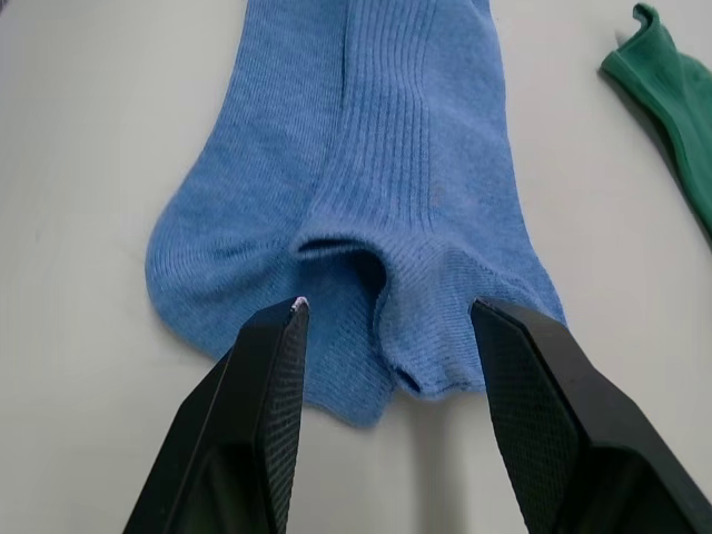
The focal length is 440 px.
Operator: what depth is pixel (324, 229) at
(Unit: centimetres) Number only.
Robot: 10.6
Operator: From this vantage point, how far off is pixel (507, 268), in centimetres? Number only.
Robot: 14.1
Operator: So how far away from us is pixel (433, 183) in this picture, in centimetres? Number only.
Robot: 13.6
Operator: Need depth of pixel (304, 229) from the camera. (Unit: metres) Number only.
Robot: 0.107
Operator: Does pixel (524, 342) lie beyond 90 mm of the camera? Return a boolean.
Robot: false
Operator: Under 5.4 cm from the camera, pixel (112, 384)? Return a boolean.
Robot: false
